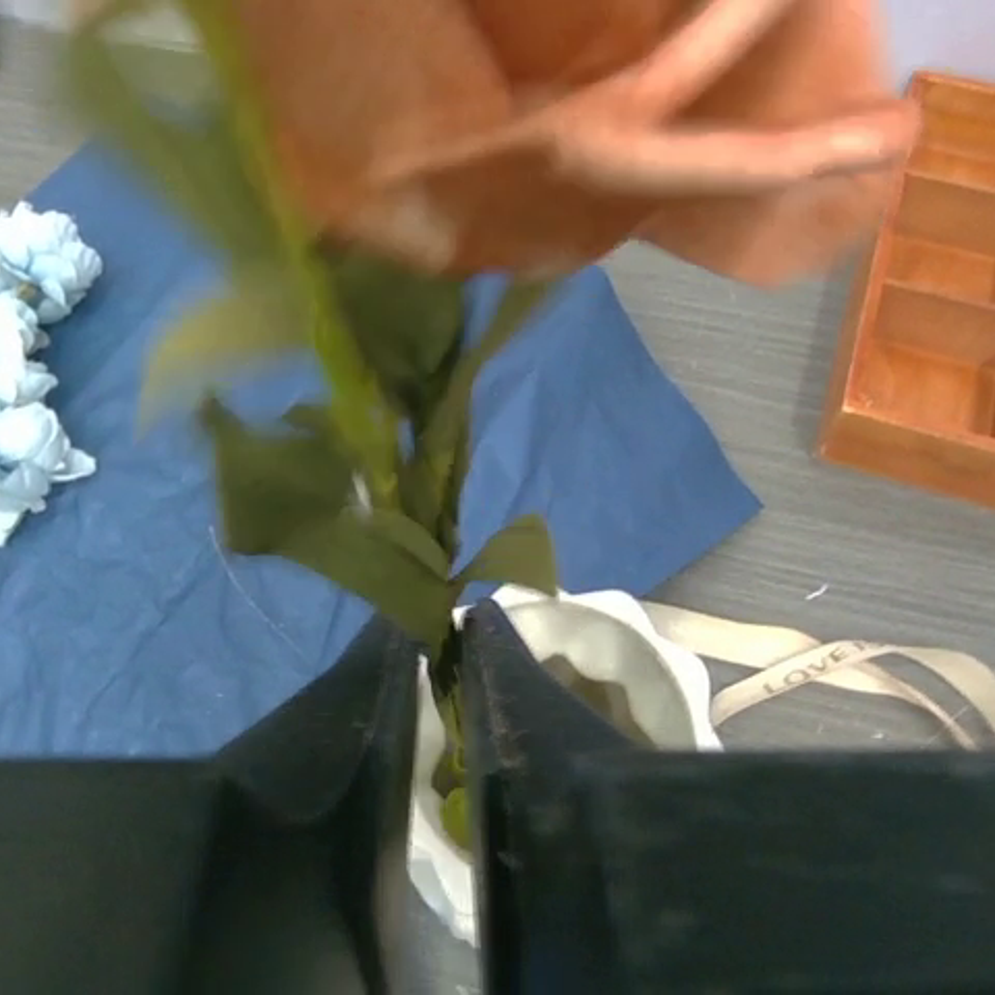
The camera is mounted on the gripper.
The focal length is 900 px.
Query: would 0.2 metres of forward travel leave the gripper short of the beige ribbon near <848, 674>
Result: Nope
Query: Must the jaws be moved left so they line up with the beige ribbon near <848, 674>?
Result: Nope
